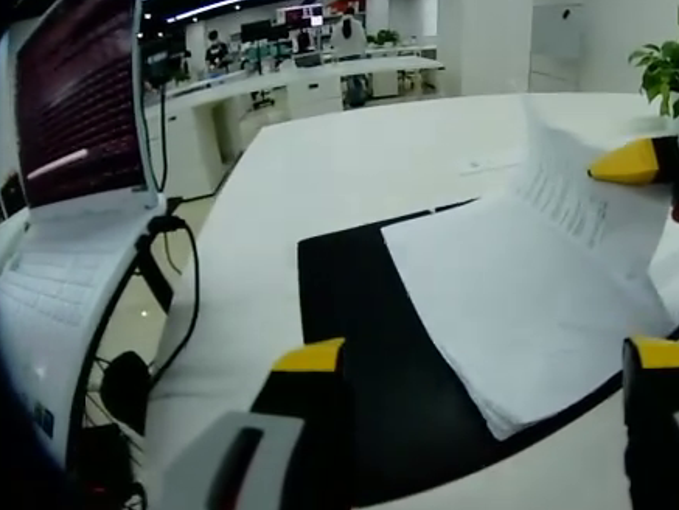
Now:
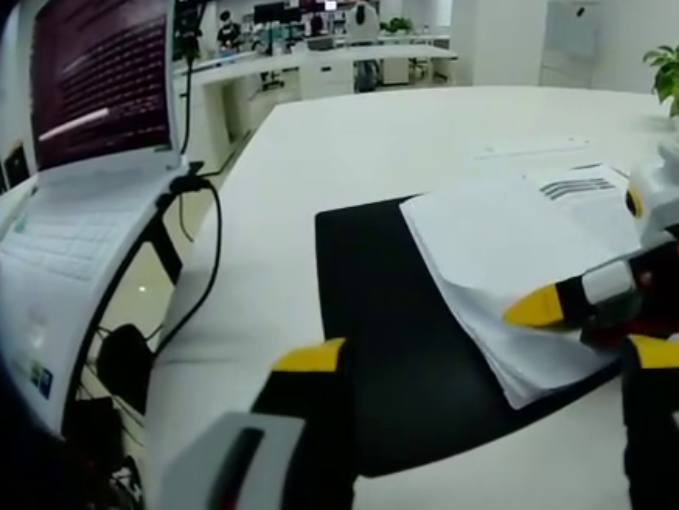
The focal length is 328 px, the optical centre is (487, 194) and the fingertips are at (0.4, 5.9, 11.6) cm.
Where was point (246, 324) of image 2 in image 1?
[234, 355]
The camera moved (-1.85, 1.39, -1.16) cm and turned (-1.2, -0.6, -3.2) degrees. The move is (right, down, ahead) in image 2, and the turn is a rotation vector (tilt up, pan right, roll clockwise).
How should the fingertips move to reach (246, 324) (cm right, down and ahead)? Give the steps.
Match in image 1: (234, 355)
Lens distortion: too large to triangulate
Depth ≈ 21.9 cm
Right of the camera ≈ -21.7 cm
Down from the camera ≈ 11.7 cm
Offset = (right, down, depth) − fingertips = (-21.7, 11.7, 21.9) − (0.4, 5.9, 11.6) = (-22.1, 5.8, 10.3) cm
Would the fingertips close on that exact spot? no
